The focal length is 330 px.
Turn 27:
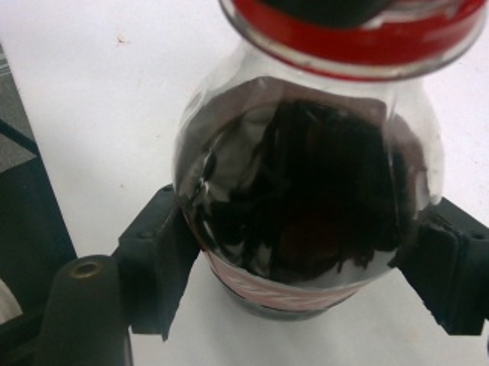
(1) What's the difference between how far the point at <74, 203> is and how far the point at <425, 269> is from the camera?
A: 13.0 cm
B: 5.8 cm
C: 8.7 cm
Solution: A
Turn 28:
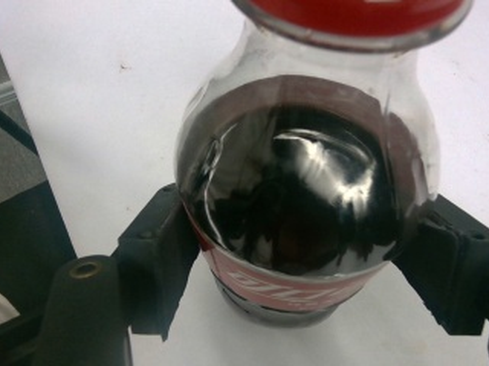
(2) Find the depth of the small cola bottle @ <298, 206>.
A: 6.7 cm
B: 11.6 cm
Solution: A
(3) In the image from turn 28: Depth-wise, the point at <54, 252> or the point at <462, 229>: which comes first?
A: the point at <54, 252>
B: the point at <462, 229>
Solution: B
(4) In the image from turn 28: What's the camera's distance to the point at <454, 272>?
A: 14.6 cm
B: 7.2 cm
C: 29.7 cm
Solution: B
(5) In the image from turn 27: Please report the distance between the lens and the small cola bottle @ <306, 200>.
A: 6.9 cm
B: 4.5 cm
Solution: A
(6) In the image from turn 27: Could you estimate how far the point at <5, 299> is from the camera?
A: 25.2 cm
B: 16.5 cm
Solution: A
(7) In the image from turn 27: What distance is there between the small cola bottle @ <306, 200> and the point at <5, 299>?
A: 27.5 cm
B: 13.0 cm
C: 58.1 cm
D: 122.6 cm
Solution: A
